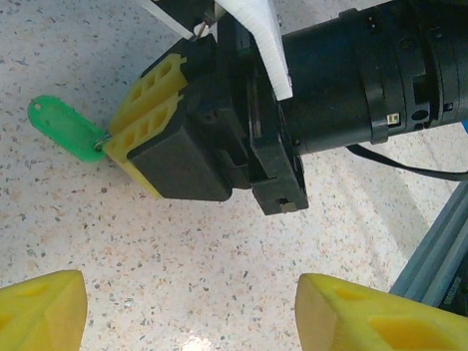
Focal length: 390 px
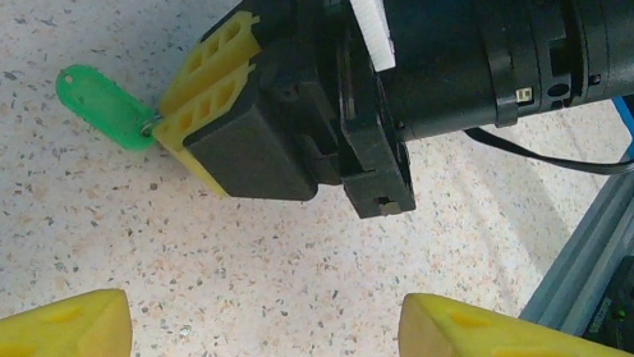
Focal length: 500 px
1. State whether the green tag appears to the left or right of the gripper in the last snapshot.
left
